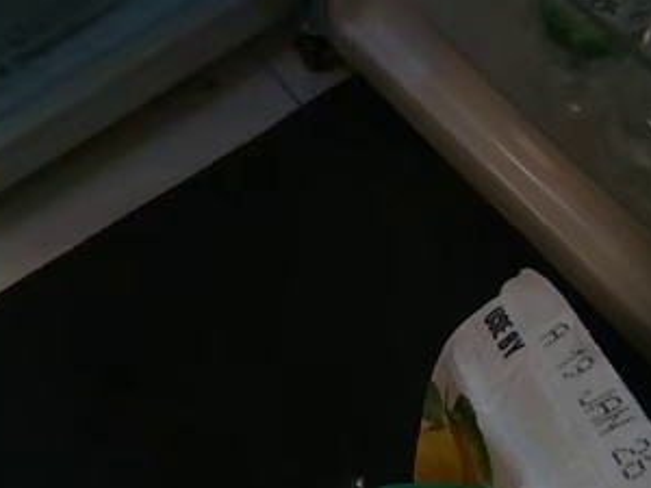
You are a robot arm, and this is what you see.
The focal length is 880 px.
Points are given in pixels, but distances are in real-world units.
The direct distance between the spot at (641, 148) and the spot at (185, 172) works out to 0.488 m.
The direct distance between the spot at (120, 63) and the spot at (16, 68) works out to 0.088 m.
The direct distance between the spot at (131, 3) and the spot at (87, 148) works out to 0.142 m.
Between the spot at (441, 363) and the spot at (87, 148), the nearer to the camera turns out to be the spot at (441, 363).
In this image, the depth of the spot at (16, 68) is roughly 0.719 m.
